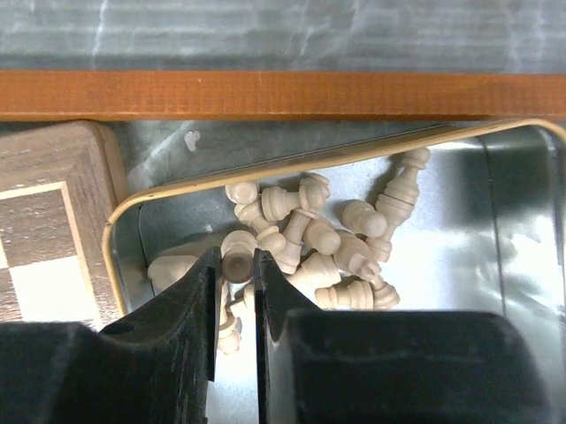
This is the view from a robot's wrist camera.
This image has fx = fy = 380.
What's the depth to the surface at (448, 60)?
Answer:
19.9 cm
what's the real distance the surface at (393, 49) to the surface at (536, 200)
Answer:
9.7 cm
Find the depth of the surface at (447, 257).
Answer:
21.2 cm
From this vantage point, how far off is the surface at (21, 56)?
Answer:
17.0 cm
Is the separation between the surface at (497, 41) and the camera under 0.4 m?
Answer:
yes
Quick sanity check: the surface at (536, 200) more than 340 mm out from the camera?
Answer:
no
